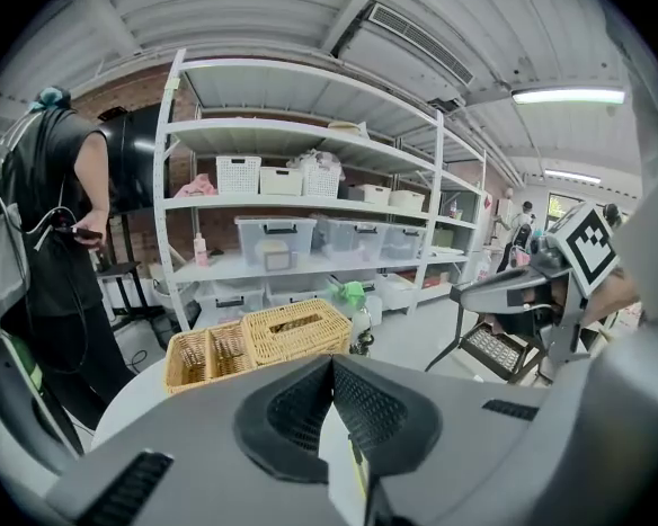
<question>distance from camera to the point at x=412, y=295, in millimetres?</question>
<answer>1421 millimetres.</answer>
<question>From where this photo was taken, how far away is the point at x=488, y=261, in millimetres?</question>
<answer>652 millimetres.</answer>
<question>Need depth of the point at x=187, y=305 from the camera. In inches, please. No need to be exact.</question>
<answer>42 inches.</answer>
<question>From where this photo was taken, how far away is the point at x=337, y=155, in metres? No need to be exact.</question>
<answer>1.30 metres.</answer>
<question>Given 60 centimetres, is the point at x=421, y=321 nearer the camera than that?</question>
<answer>No.</answer>
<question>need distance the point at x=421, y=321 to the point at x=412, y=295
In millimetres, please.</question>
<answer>382 millimetres.</answer>
